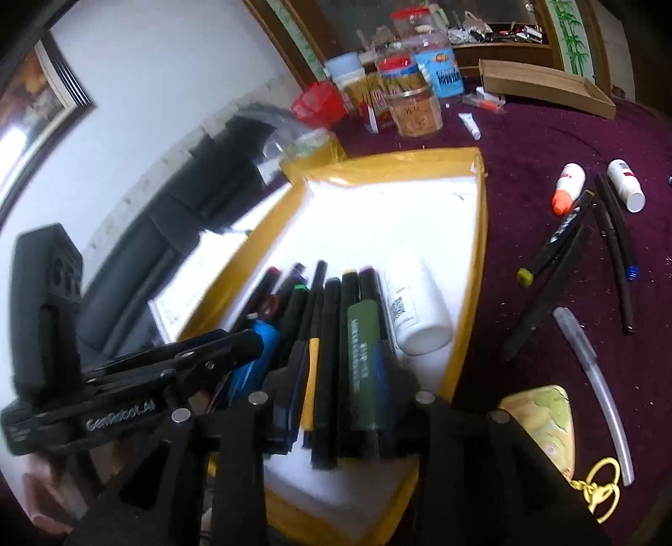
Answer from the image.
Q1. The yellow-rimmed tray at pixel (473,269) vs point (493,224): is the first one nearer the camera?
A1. Yes

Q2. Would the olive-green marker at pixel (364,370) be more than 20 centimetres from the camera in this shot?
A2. No

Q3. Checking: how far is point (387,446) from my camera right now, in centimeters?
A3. Around 6.6 centimetres.

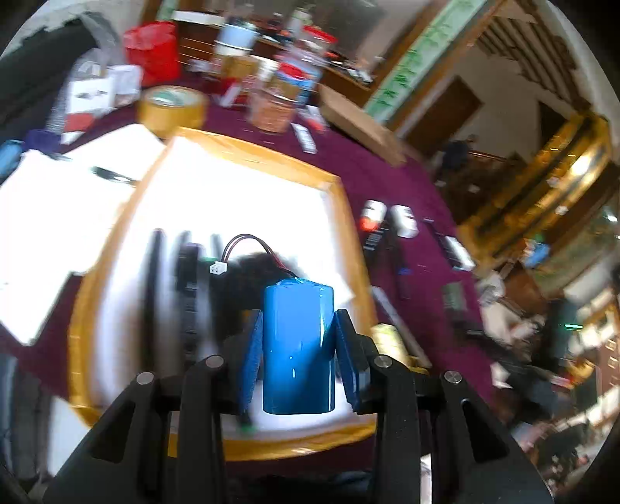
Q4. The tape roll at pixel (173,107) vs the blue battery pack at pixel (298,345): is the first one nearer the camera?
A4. No

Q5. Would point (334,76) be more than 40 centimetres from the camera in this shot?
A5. Yes

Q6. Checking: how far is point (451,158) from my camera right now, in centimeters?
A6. Around 268.6 centimetres.

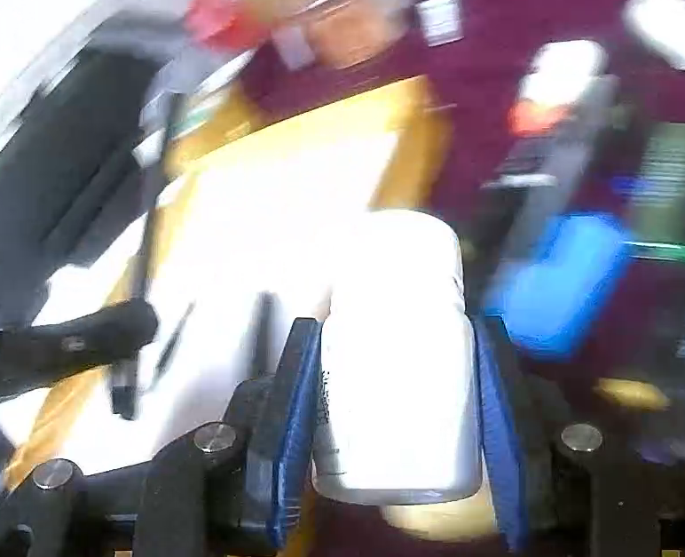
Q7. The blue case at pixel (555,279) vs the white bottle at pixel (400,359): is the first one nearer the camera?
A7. No

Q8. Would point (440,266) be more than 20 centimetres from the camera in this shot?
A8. No

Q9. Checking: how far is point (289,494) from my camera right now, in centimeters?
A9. Around 8.1 centimetres.

